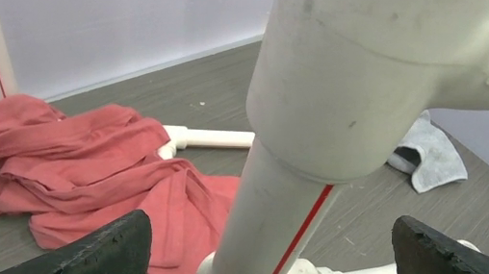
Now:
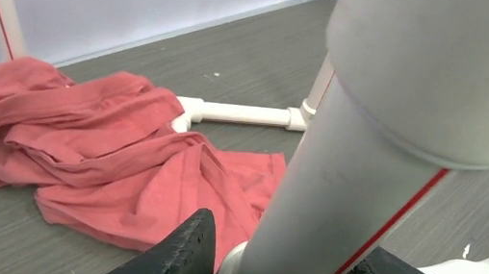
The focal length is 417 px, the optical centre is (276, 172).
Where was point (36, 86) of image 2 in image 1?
[29, 120]
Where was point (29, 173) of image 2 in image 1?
[23, 202]
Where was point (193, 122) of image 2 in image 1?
[179, 149]
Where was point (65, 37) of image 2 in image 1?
[58, 74]
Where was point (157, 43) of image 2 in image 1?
[145, 76]
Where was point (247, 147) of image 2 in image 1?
[232, 171]
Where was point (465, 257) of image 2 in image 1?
hidden
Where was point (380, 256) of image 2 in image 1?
on the gripper
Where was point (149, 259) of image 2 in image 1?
on the gripper
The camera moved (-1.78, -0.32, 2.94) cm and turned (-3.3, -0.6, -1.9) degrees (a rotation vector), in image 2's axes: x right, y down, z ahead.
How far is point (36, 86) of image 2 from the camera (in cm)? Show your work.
In image 1: (29, 120)
Lens distortion: small
Corrected for the turn = (29, 120) rotated by (3.3, 0.6, 1.9) degrees = (35, 88)
Disparity in y = 88 − 86 = 2 px, too small to triangulate
Depth ≈ 43.9 cm
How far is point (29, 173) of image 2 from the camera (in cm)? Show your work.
In image 1: (23, 202)
Lens distortion: small
Corrected for the turn = (23, 202) rotated by (3.3, 0.6, 1.9) degrees = (29, 170)
Disparity in y = 170 − 173 = -3 px, too small to triangulate
Depth ≈ 42.8 cm
